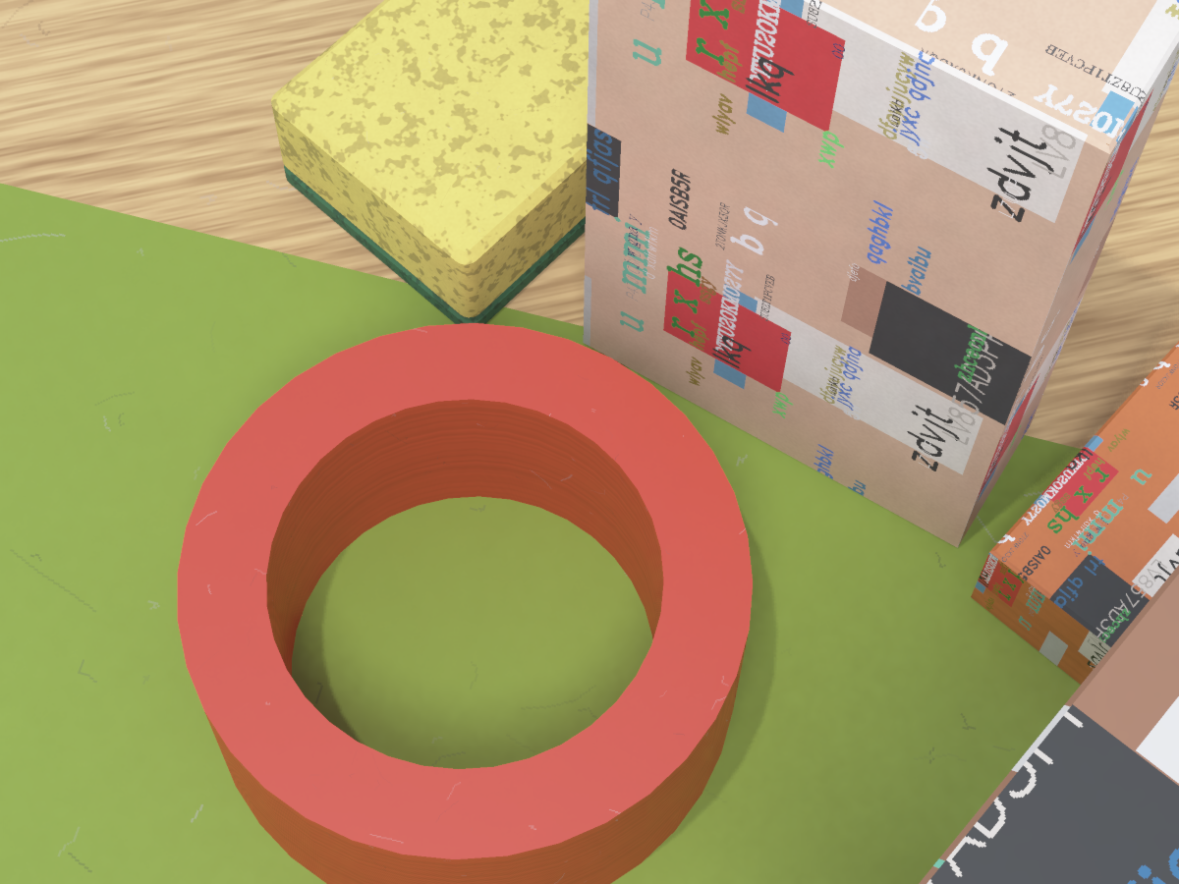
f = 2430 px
How far does pixel <664, 127> lie from the point of view of this shot?
In camera coordinates, pixel <664, 127> has a depth of 44.3cm.
So which is further, pixel <772, 270> or pixel <108, 173>?
In terms of distance to the camera, between pixel <772, 270> and pixel <108, 173> the larger belongs to pixel <108, 173>.
Along the viewing direction, how far away is the sponge at <449, 142>?
The distance from the camera to the sponge at <449, 142> comes out to 52.2cm.
